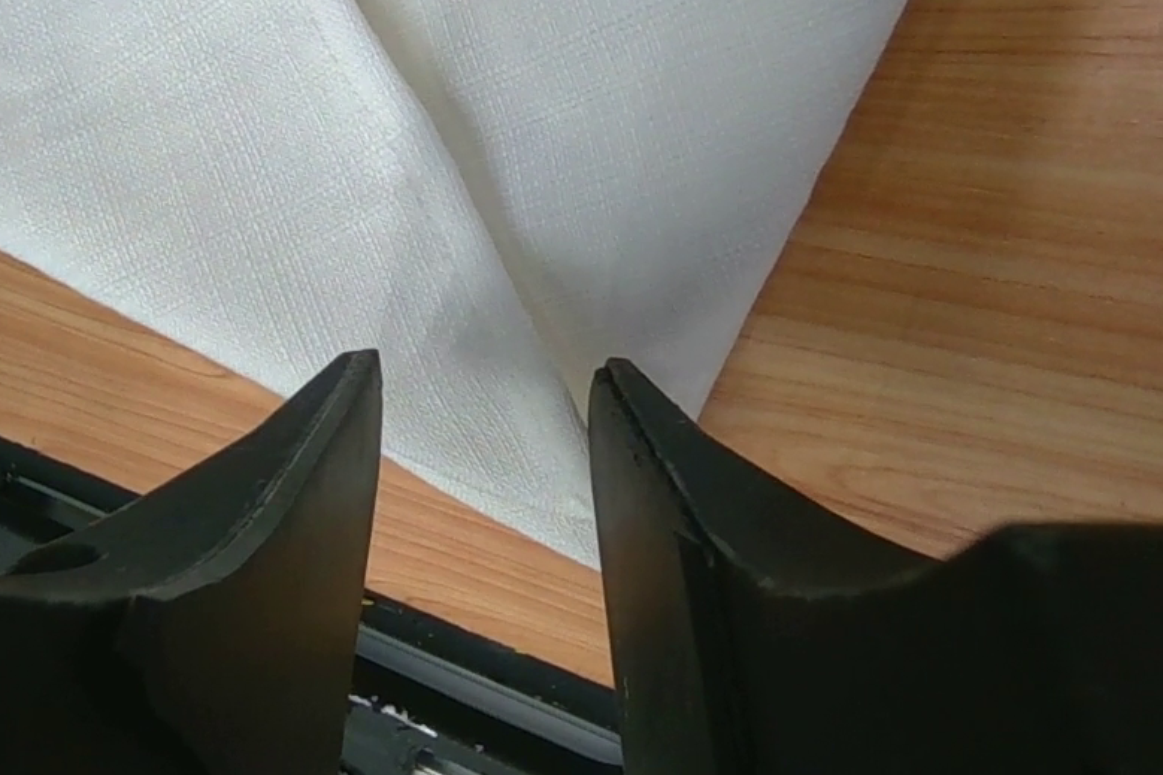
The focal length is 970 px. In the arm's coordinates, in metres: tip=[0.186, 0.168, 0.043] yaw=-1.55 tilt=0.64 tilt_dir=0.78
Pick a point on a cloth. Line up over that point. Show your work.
Cloth: at (354, 29)
Going straight down, the gripper lands at: (551, 301)
Gap right in the picture ≈ -0.039 m
Gap up in the picture ≈ 0.045 m
Picture right, in the arm's axes = (cos(yaw), sin(yaw)) = (cos(-1.55), sin(-1.55)) = (0.021, -1.000)
Picture up, in the arm's axes = (-sin(yaw), cos(yaw)) = (1.000, 0.021)
Move = gap right * picture right + gap up * picture up = -0.039 * (0.021, -1.000) + 0.045 * (1.000, 0.021) = (0.044, 0.040) m
New position = tip + move = (0.186, 0.168) + (0.044, 0.040) = (0.230, 0.208) m
Distance to move = sqrt(0.044^2 + 0.040^2) = 0.059 m
Lined up before moving (within 0.02 m)? 0.059 >= 0.02, so no
